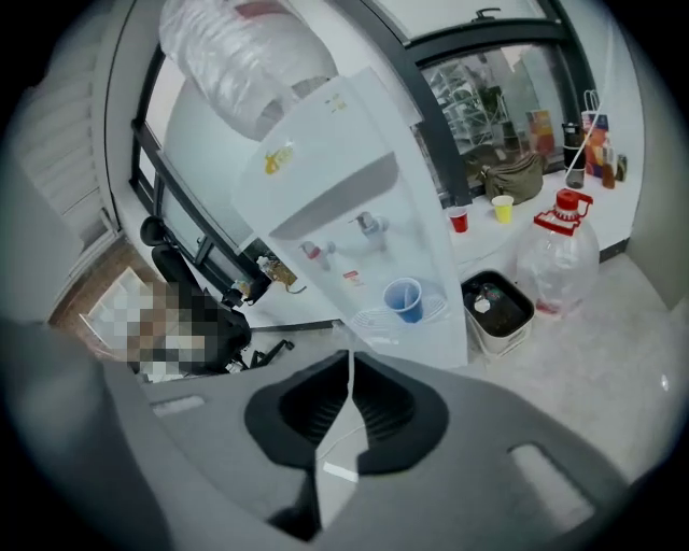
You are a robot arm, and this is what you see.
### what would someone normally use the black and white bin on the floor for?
it's used for throwing away trash.

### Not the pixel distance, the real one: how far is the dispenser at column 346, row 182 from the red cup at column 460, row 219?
50.5 cm.

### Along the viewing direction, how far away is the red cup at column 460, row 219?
49.5 cm.

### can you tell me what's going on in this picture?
a gripper is facing a white water dispenser with a blue cup on its tray, with a bin and a large clear bottle on the floor nearby and more cups on the window ledge.

